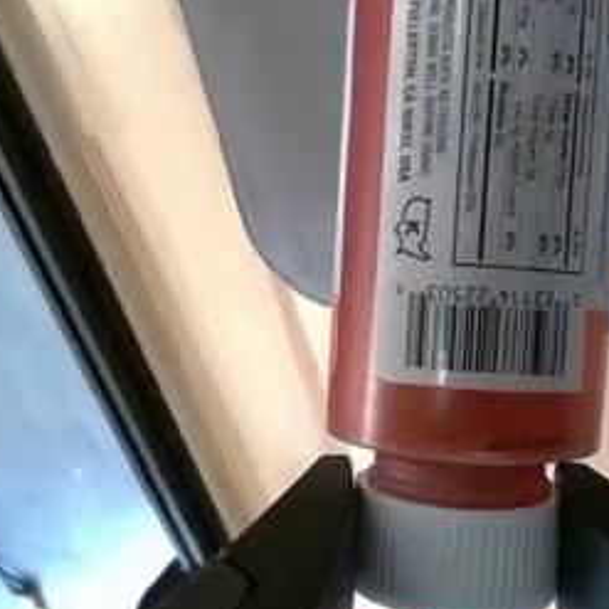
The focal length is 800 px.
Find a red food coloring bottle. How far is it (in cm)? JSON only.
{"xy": [472, 161], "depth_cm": 8.6}
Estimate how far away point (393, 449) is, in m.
0.091
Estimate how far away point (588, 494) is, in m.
0.095
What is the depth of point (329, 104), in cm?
24.8
